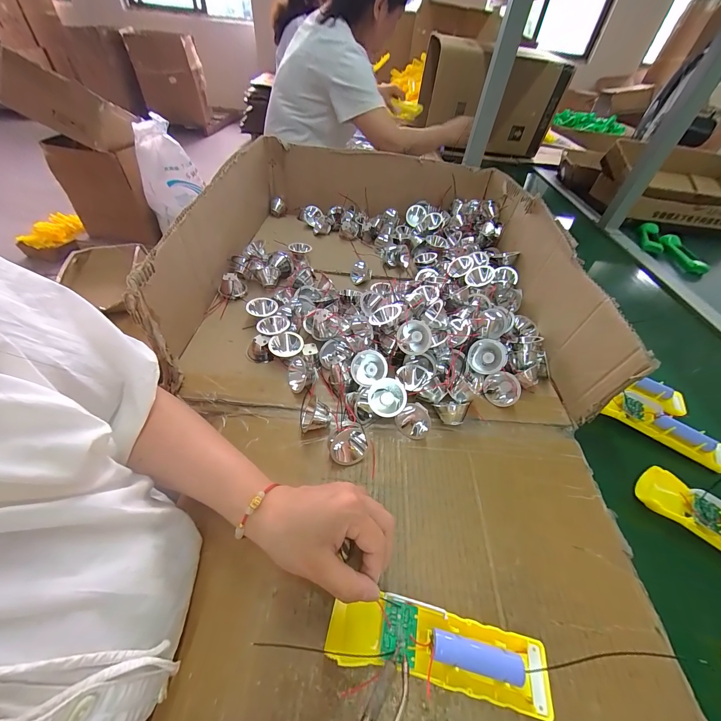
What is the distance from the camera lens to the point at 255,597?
0.826 ft

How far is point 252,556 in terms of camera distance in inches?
10.69

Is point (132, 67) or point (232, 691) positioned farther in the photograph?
point (132, 67)

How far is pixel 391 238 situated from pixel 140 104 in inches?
62.64

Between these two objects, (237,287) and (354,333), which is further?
(237,287)

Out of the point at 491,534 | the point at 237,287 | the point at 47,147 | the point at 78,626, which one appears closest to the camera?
the point at 78,626

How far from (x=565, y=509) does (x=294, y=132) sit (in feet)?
3.147

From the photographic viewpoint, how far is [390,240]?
23.16 inches

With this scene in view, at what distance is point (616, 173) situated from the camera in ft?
2.316

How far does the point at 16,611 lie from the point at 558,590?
360 millimetres

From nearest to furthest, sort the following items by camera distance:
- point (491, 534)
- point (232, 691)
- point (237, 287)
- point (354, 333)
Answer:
1. point (232, 691)
2. point (491, 534)
3. point (354, 333)
4. point (237, 287)

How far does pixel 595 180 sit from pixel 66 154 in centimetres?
154.3

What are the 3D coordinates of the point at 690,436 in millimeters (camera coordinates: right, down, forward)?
(377, 87, 351)

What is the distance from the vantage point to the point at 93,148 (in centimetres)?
91.5

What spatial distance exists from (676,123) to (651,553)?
0.787 meters

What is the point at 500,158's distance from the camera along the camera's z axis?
3.135 ft

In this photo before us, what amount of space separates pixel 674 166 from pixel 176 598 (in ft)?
3.785

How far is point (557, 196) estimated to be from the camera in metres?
0.859

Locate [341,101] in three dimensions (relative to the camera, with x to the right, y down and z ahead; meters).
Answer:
(-0.040, -0.560, 0.663)

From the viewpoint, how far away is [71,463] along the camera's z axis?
165 mm

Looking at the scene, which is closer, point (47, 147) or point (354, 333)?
point (354, 333)

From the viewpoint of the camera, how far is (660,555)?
31.2cm

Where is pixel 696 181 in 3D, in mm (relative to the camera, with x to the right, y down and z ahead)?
(786, -419, 718)
